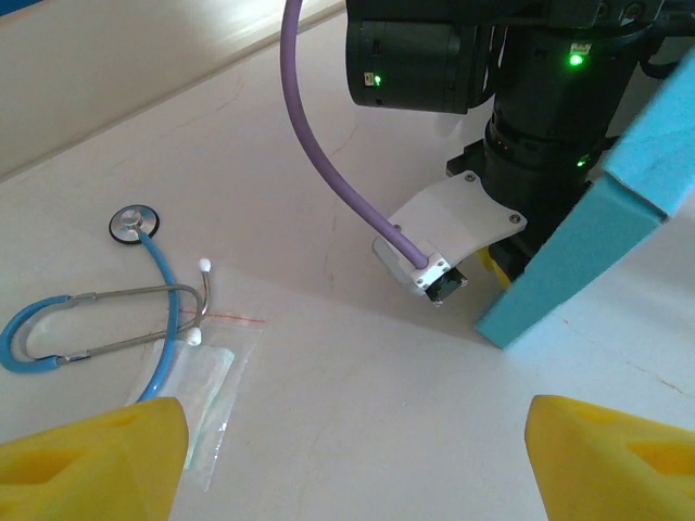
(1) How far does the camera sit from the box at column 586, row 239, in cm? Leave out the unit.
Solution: 18.4
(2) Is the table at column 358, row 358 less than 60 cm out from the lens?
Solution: Yes
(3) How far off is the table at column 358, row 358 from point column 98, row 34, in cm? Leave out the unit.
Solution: 47.7
